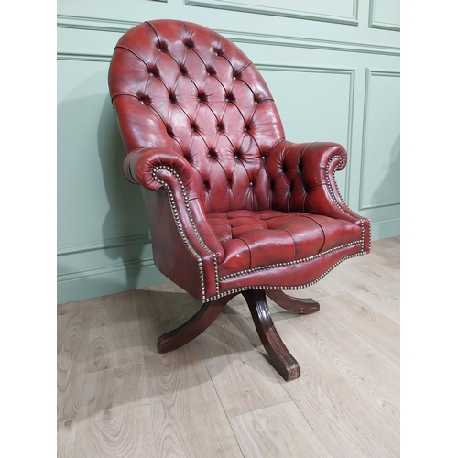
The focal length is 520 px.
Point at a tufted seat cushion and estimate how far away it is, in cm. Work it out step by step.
Location: (277, 237)
Endpoints: (220, 241), (361, 234)
Size in pixels = √((361 − 220)² + (241 − 234)²) = 141 px
True size ≈ 43.1 cm
Depth = focal length × true size ÷ size in pixels = 520 × 43.1 ÷ 141 = 159.0 cm
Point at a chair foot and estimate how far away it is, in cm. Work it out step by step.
Location: (271, 335)
Endpoints: (249, 290), (291, 379)
Size in pixels = √((291 − 249)² + (379 − 290)²) = 98 px
True size ≈ 32.9 cm
Depth = focal length × true size ÷ size in pixels = 520 × 32.9 ÷ 98 = 174.6 cm
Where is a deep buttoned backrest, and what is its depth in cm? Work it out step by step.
Location: (197, 108)
Endpoints: (131, 29), (270, 205)
Size in pixels = √((270 − 131)² + (205 − 29)²) = 224 px
True size ≈ 85.0 cm
Depth = focal length × true size ÷ size in pixels = 520 × 85.0 ÷ 224 = 197.3 cm
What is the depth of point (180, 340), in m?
1.82
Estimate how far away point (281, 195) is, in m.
1.95
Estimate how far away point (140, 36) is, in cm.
186.7
